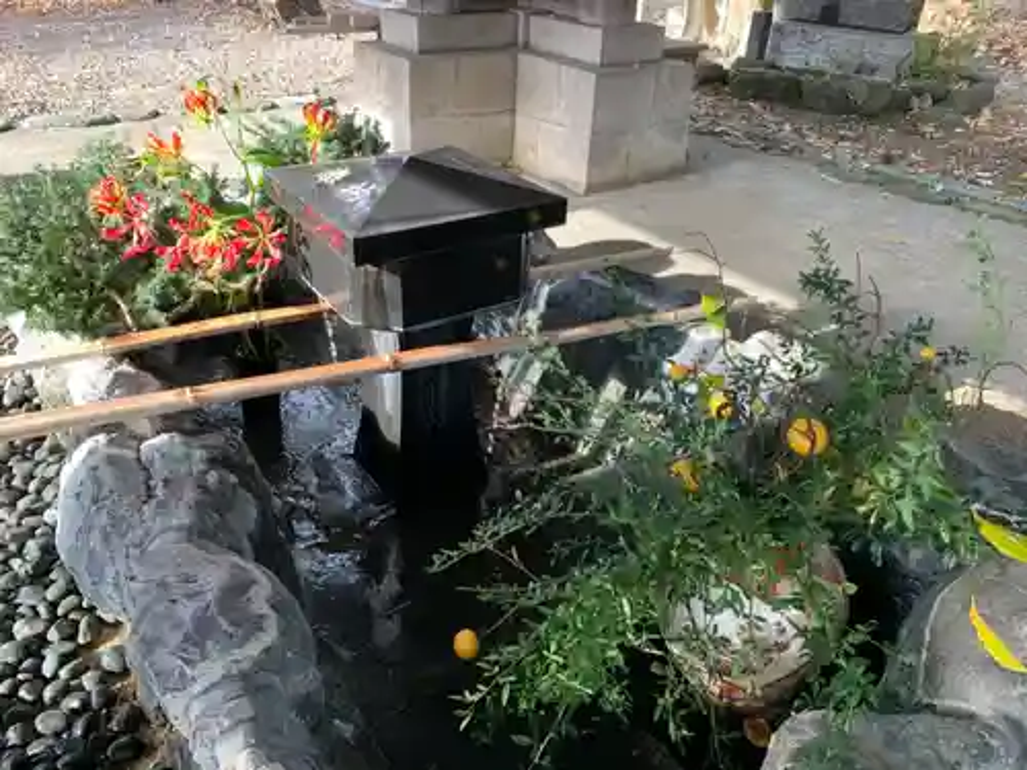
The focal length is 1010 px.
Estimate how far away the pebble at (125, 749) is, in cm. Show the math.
Edge pixels: (107, 749), (145, 749)
Actual span: about 7.4 cm
Span in the image = 145 - 107 = 38 px
Distance from the camera = focal length * actual span / span in the image = 1010 * 7.4 / 38 = 196.7 cm
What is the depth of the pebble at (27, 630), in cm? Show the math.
Edge pixels: (11, 630), (48, 625)
Actual span: about 8.2 cm
Span in the image = sqrt((48 - 11)^2 + (630 - 625)^2) = 37 px
Distance from the camera = focal length * actual span / span in the image = 1010 * 8.2 / 37 = 223.8 cm
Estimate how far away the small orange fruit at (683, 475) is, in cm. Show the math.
Edge pixels: (688, 458), (688, 490)
Actual span: about 5.6 cm
Span in the image = 490 - 458 = 32 px
Distance from the camera = focal length * actual span / span in the image = 1010 * 5.6 / 32 = 176.8 cm
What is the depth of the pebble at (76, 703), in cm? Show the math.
Edge pixels: (59, 702), (89, 702)
Actual span: about 6.1 cm
Span in the image = 89 - 59 = 30 px
Distance from the camera = focal length * actual span / span in the image = 1010 * 6.1 / 30 = 205.4 cm
